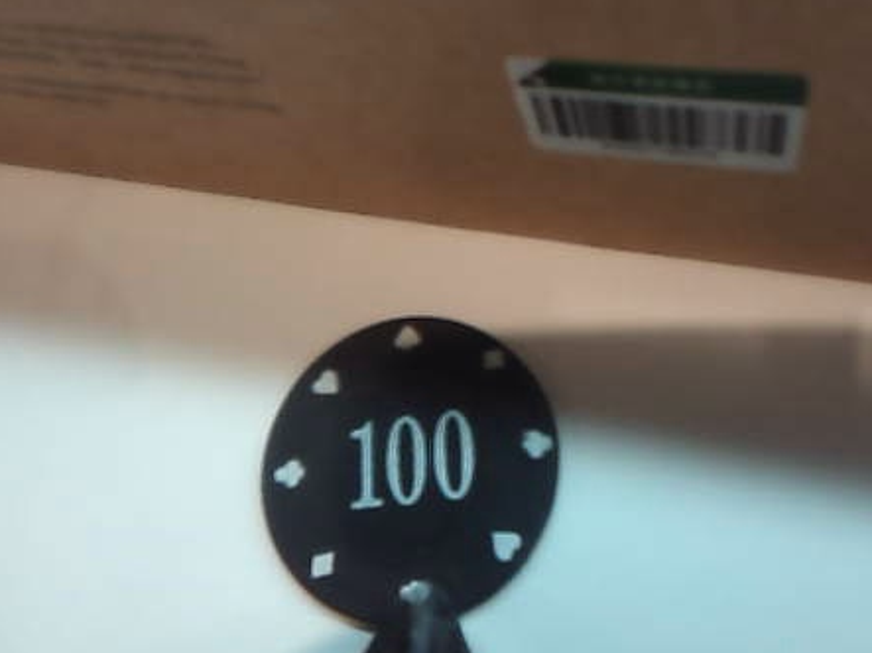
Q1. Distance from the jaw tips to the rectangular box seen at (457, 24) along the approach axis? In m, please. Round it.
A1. 0.02 meters

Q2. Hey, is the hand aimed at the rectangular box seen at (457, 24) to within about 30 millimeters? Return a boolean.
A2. False

